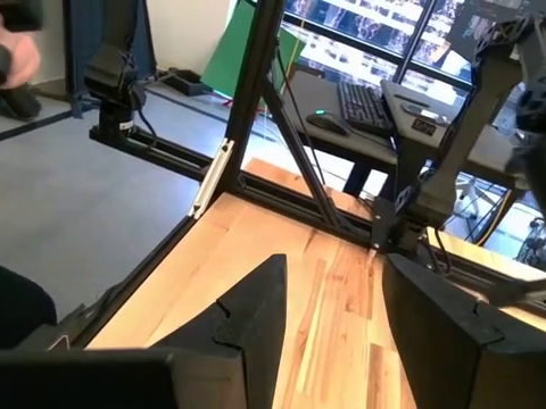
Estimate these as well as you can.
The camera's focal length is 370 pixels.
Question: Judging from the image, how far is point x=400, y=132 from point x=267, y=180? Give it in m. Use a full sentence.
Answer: A string stretched from point x=400, y=132 to point x=267, y=180 would measure 0.424 metres.

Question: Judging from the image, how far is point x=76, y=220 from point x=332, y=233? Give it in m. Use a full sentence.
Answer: A string stretched from point x=76, y=220 to point x=332, y=233 would measure 1.424 metres.

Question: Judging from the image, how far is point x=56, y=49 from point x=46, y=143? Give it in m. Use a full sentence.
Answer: A string stretched from point x=56, y=49 to point x=46, y=143 would measure 0.925 metres.

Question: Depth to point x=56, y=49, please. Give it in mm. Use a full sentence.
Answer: Seen from the camera, point x=56, y=49 lies at a depth of 2667 millimetres.

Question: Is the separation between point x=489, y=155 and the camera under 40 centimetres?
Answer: No.

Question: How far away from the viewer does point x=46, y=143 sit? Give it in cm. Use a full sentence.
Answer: The range from the camera to point x=46, y=143 is 215.6 centimetres.

